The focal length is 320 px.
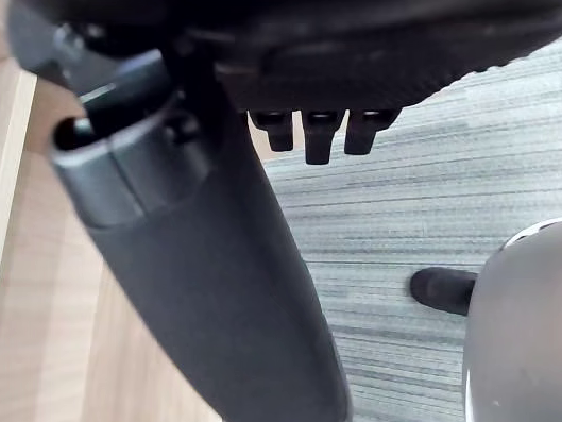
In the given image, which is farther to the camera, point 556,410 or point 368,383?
point 368,383

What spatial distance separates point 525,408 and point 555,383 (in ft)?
0.048

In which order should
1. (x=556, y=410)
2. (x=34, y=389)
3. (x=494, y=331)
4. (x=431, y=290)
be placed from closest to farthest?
(x=556, y=410), (x=494, y=331), (x=431, y=290), (x=34, y=389)

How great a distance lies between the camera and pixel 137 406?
68.2 cm

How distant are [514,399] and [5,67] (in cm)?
54.5

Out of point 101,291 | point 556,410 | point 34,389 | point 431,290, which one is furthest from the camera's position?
point 101,291

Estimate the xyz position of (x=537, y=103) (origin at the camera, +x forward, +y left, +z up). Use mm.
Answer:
(533, -420, 176)

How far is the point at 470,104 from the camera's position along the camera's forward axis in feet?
1.893

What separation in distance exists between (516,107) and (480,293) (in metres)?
0.538

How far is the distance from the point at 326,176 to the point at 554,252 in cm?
54.3

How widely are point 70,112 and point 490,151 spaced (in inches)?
27.72

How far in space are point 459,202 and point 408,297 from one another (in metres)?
0.183

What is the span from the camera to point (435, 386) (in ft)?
1.682

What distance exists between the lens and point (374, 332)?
1.860ft

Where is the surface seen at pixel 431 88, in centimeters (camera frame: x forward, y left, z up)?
(6.6, -3.1, 2.5)

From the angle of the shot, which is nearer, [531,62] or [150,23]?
[150,23]

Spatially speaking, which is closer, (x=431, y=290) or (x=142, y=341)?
(x=431, y=290)

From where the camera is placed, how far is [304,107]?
73 mm

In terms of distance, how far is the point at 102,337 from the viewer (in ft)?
2.497

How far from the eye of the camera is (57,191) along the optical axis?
69.7 cm

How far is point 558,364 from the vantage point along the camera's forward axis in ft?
0.369

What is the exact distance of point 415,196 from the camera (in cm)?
58.4

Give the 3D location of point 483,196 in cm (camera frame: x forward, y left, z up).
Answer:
(53.8, -33.6, 2.5)
